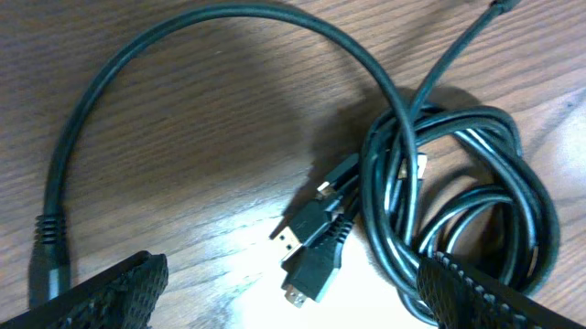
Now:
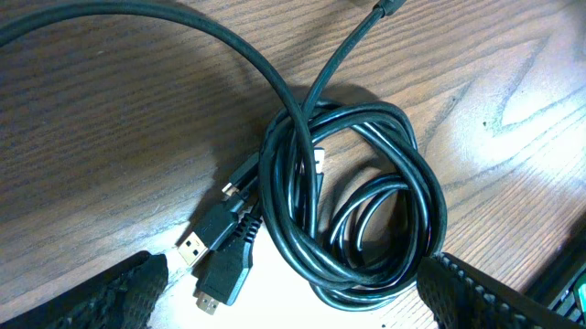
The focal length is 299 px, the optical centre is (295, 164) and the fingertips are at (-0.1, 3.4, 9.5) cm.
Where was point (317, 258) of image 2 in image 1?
[410, 265]
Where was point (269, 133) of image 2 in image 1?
[372, 135]
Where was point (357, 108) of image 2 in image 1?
[462, 113]
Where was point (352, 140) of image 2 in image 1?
[448, 146]
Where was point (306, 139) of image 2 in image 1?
[410, 141]
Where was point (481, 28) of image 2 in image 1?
out of view
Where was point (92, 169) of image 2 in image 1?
[204, 160]
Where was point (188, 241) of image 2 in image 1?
[281, 235]
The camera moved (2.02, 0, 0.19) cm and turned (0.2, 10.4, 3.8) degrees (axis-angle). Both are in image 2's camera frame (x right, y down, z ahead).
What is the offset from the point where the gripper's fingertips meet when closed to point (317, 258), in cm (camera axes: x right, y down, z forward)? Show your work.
Same point in image 1: (410, 265)
Lens distortion: small
With the camera's turn undone = (410, 265) rotated by (-0.2, -10.4, -3.8) degrees = (357, 255)
Parallax in x = 357 − 317 = 40 px
Pixels from centre = 357 − 295 = 62 px
Depth = (focal length × move right − pixels from centre × move ahead) ÷ parallax = (299 × 2.02 − 62 × 0.19) ÷ 40 = (603.98 − 11.78) ÷ 40 = 592.2 ÷ 40 = 14.8 cm
Right of the camera = (x − centre x) × depth ÷ focal length = (317 − 295) × 14.8 ÷ 299 = 1.1 cm
Down from the camera = (y − centre y) × depth ÷ focal length = (258 − 164) × 14.8 ÷ 299 = 4.7 cm
From the fingertips = (right, down, depth) − fingertips = (1.1, 4.7, 14.8) − (-0.1, 3.4, 9.5) = (1.2, 1.3, 5.3) cm
Between the fingers? no
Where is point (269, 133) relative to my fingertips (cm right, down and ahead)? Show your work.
Same point in image 1: (372, 135)
Lens distortion: small
With the camera's turn undone = (372, 135) rotated by (-0.2, -10.4, -3.8) degrees = (314, 134)
Parallax in x = 314 − 269 = 45 px
Pixels from centre = 314 − 295 = 19 px
Depth = (focal length × move right − pixels from centre × move ahead) ÷ parallax = (299 × 2.02 − 19 × 0.19) ÷ 45 = (603.98 − 3.61) ÷ 45 = 600.37 ÷ 45 = 13.3 cm
Right of the camera = (x − centre x) × depth ÷ focal length = (269 − 295) × 13.3 ÷ 299 = -1.2 cm
Down from the camera = (y − centre y) × depth ÷ focal length = (133 − 164) × 13.3 ÷ 299 = -1.4 cm
From the fingertips = (right, down, depth) − fingertips = (-1.2, -1.4, 13.3) − (-0.1, 3.4, 9.5) = (-1.1, -4.8, 3.8) cm
Between the fingers? no
